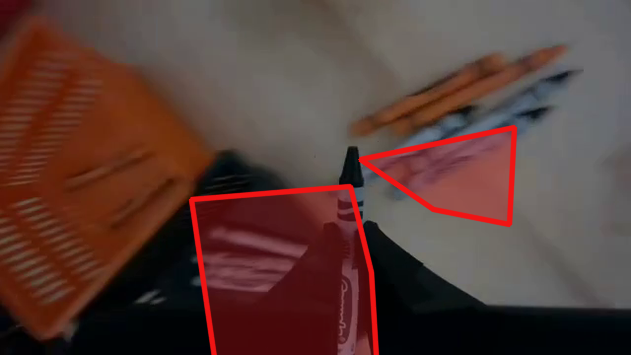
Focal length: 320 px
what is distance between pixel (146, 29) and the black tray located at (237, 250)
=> ~15.0 cm
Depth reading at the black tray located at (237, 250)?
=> ~20.9 cm
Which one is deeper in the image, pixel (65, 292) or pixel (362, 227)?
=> Pixel (65, 292)
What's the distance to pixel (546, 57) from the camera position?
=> ~15.5 cm
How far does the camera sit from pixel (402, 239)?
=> ~19.4 cm
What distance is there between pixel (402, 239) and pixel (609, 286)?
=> ~11.4 cm
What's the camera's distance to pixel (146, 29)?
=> ~19.7 cm
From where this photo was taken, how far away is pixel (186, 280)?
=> ~22.6 cm
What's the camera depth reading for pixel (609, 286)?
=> ~17.6 cm
